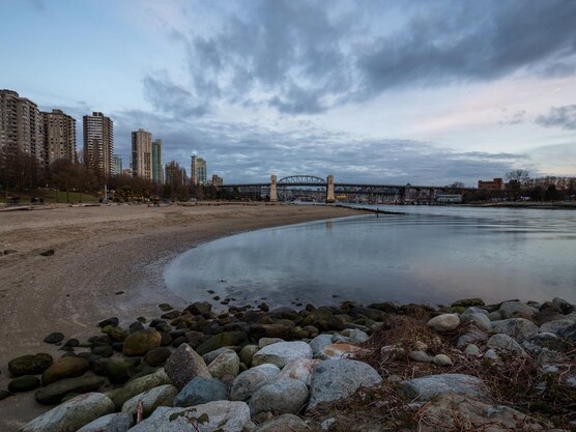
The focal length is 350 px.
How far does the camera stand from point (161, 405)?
409 cm

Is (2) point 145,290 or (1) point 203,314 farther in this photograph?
(2) point 145,290

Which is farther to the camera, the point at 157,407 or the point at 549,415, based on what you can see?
the point at 157,407

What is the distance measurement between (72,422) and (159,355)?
2310 mm

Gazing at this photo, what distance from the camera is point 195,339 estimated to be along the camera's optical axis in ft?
24.7

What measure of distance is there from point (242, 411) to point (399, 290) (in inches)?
430

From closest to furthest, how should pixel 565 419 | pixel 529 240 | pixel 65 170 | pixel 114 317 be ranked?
pixel 565 419, pixel 114 317, pixel 529 240, pixel 65 170

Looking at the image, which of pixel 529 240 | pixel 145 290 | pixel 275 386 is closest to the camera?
pixel 275 386

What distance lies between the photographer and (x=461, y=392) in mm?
3412

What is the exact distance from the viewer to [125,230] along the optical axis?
1067 inches

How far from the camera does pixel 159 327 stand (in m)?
8.33

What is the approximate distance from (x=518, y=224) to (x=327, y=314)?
55734 millimetres

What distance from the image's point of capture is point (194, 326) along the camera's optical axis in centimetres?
846

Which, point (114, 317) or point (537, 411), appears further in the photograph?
point (114, 317)

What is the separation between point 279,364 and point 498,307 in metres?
7.67

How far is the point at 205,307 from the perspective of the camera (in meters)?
10.2

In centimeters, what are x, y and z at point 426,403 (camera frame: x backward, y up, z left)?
(-304, -164, -121)

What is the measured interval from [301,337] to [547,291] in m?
11.5

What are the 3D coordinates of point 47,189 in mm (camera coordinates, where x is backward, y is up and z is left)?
(-77671, 5912, 53289)

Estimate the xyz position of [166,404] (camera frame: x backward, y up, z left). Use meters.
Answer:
(-4.10, -2.21, 1.43)

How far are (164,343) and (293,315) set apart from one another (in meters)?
3.36

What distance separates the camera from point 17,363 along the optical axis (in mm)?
5907

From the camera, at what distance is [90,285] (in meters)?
11.6
